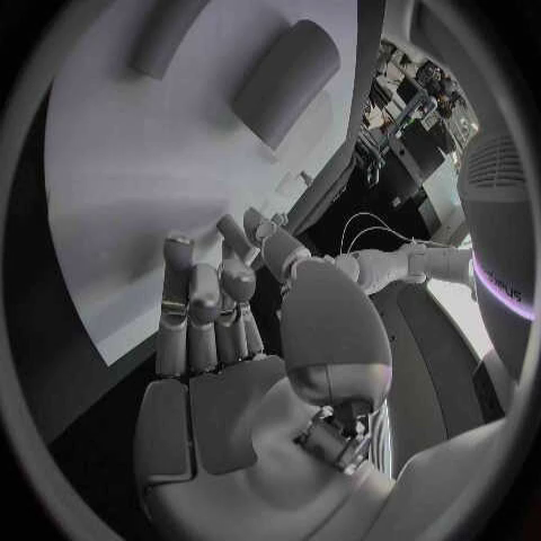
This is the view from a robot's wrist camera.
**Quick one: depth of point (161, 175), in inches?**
~2.6 in

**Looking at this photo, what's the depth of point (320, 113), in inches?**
~4.8 in

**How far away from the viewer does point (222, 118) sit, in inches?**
~2.8 in

